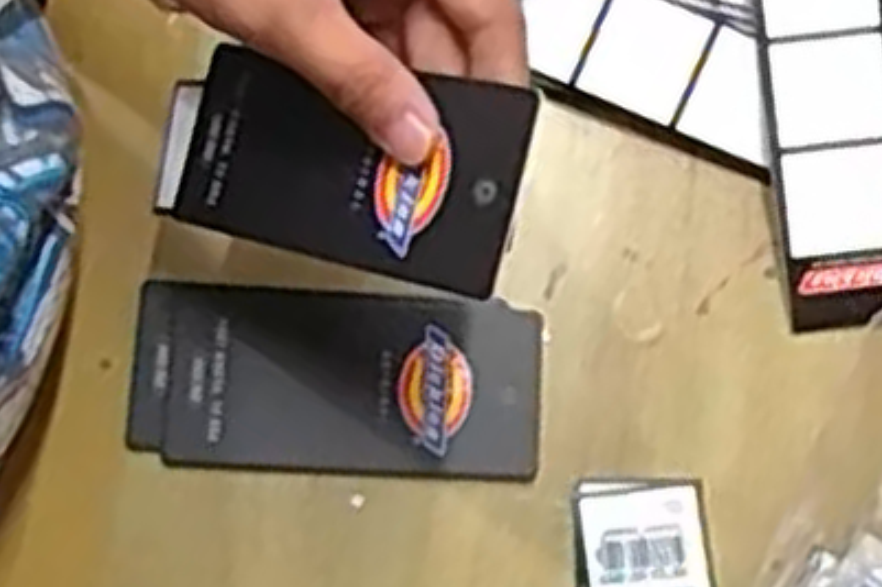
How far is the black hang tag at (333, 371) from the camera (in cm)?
43.7
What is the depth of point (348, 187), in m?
0.363
